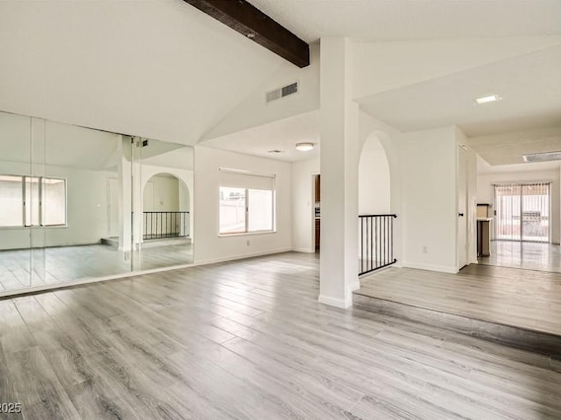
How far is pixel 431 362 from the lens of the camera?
7.09 ft

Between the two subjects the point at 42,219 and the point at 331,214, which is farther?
the point at 42,219

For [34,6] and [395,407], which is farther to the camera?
[34,6]

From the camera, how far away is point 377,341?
252 cm

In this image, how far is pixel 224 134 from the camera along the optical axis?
530 cm

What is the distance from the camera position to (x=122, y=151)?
507 centimetres

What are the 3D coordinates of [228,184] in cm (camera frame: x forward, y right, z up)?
(665, -122, 59)

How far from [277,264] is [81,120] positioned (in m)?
4.28

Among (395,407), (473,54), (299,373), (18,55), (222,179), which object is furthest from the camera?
(222,179)

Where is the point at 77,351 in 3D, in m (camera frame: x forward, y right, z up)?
(2.37, -1.70, -1.18)

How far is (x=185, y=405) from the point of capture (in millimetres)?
1707

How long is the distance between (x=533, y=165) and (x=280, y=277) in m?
8.51

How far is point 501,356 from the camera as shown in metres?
2.25

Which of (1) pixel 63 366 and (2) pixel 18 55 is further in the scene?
(2) pixel 18 55

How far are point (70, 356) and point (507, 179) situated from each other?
1207 cm

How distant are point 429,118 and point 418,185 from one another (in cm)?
115

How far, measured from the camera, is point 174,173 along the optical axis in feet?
19.0

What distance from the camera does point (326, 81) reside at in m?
3.48

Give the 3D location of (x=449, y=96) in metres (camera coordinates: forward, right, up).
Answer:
(3.24, 1.95, 1.31)

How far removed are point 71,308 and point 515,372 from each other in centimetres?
444

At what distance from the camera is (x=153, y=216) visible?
5.44m

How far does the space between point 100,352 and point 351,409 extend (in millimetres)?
2033

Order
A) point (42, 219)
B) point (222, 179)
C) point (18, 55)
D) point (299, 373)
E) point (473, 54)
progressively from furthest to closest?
point (222, 179) > point (42, 219) > point (18, 55) > point (473, 54) > point (299, 373)
